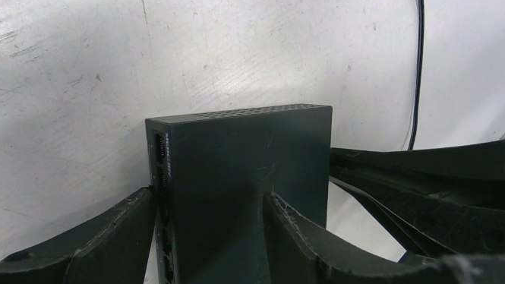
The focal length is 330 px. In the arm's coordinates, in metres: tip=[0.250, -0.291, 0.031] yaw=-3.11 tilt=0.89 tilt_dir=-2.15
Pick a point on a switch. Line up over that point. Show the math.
Switch: at (244, 163)
Going straight down, the gripper lands at: (207, 196)
Gap right in the image: about 0.015 m
Gap up in the image: about 0.015 m
Image right, in the arm's axes = (cos(yaw), sin(yaw)) = (cos(-3.11), sin(-3.11)) = (-1.000, -0.032)
Image up, in the arm's axes = (-sin(yaw), cos(yaw)) = (0.032, -1.000)
Move = gap right * image right + gap up * image up = 0.015 * (-1.000, -0.032) + 0.015 * (0.032, -1.000) = (-0.015, -0.015) m
New position = tip + move = (0.250, -0.291) + (-0.015, -0.015) = (0.235, -0.306) m
Distance to move = sqrt((-0.015)^2 + (-0.015)^2) = 0.021 m
Already lined up (within 0.02 m)? 0.021 >= 0.02, so no
